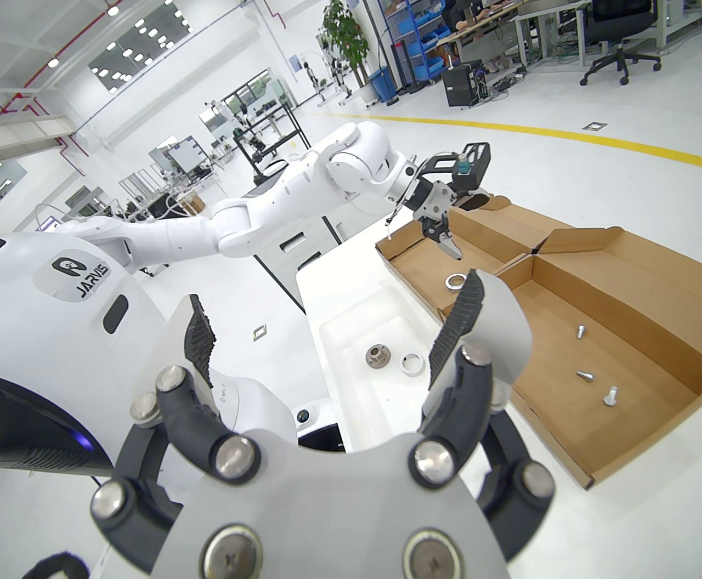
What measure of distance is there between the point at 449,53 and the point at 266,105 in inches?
140.84

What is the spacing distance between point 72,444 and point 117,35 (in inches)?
288.23

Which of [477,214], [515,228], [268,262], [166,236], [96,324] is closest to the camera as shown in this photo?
[96,324]

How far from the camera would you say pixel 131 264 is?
48.0 cm

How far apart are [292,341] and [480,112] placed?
131.88 inches

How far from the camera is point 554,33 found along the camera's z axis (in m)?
3.010

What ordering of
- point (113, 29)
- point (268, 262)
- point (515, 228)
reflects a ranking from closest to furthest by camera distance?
point (515, 228), point (268, 262), point (113, 29)

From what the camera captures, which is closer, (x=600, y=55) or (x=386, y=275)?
(x=386, y=275)

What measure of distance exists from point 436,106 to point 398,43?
4.481ft

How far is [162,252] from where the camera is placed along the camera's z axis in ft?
1.618

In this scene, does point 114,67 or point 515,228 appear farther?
point 114,67

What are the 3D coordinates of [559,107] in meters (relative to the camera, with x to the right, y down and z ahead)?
(2.059, -1.602, 2.259)

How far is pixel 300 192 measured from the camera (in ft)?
1.546

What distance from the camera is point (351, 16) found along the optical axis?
3.715 metres

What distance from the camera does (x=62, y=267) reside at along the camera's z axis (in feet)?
1.001

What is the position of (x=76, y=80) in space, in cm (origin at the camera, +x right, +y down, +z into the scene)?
(-514.9, -392.2, 470.5)

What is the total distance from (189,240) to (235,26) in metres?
6.500

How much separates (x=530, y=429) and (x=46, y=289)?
64.8 centimetres

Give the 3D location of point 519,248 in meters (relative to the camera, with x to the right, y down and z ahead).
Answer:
(0.382, -0.067, 0.542)

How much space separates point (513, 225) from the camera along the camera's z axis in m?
0.665

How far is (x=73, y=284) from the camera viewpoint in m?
0.303

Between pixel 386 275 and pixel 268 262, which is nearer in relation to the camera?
pixel 386 275

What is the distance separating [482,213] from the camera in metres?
0.739
